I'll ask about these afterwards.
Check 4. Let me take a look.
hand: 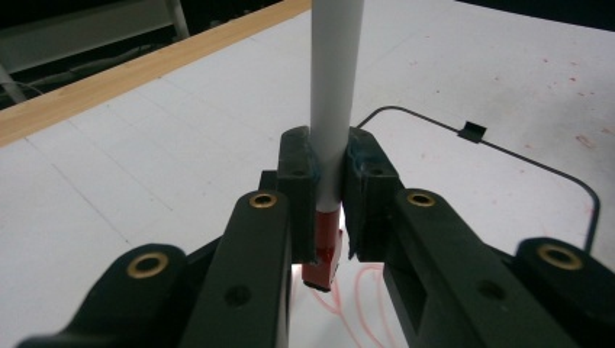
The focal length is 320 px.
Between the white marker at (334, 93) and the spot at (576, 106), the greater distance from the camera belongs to the spot at (576, 106).
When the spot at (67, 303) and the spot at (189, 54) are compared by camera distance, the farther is the spot at (189, 54).
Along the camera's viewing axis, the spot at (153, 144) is 244mm out.
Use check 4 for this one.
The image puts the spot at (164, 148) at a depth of 240mm.
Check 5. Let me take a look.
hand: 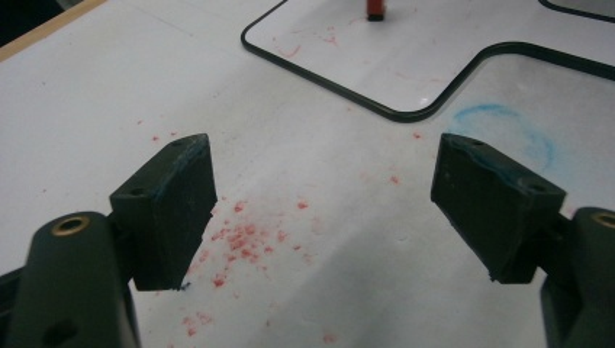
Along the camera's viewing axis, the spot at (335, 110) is 182mm out.
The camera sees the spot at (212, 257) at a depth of 146mm.
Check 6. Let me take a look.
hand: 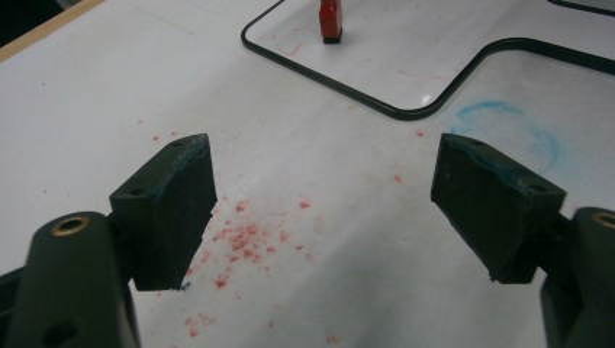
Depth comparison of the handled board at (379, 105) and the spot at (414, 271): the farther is the handled board at (379, 105).
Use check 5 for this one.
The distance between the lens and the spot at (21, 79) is 273mm.
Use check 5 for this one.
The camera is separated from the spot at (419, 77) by 179mm.
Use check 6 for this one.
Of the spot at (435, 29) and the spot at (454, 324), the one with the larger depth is the spot at (435, 29).
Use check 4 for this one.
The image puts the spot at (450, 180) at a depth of 210mm.
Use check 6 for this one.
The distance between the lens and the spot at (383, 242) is 134mm.
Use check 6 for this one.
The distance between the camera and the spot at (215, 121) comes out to 195mm.
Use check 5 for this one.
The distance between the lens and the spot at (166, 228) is 79mm.
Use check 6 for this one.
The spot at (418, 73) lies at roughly 178mm from the camera.
